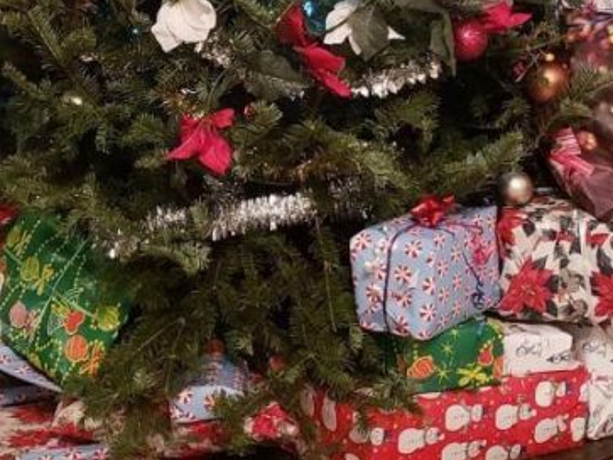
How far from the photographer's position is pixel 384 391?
2.25 m

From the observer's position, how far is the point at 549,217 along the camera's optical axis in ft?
8.09

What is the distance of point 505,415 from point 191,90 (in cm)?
71

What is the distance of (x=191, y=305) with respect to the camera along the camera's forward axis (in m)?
2.35

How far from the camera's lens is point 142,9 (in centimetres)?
236

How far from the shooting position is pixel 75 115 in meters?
2.30

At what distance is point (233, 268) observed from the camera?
2368 millimetres

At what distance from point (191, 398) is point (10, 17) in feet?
2.12

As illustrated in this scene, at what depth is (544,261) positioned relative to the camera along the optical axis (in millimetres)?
2441

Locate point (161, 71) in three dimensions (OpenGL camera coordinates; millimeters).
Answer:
(-216, 235, -2277)

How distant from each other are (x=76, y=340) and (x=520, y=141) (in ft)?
2.50

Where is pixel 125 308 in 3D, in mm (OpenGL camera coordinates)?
(-282, -123, -2383)

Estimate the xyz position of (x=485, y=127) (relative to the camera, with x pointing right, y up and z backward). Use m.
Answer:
(0.30, 0.17, -2.57)

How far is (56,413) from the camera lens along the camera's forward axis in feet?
8.00

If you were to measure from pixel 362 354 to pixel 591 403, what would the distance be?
453 mm

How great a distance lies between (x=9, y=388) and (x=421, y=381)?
2.62 ft

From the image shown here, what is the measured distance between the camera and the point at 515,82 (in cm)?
254

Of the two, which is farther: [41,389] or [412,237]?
[41,389]

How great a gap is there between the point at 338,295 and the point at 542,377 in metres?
0.38
